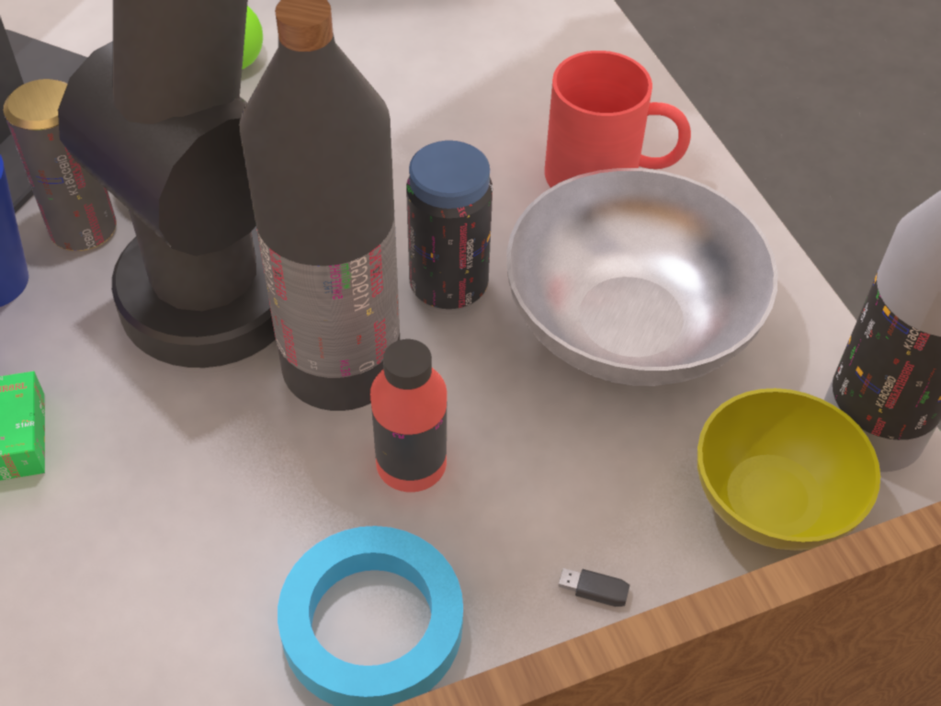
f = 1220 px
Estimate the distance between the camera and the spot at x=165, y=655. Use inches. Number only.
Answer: 29.9
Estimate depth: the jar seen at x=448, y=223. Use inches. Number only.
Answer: 33.6
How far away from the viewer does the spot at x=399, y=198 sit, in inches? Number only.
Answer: 39.6
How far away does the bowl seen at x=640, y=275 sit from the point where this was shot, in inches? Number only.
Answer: 37.5
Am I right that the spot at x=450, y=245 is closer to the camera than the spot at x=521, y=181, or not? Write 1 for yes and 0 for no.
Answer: 1
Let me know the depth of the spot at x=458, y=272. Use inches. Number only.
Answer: 35.2
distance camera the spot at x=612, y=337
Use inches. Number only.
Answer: 36.0
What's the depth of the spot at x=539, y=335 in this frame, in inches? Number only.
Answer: 33.5
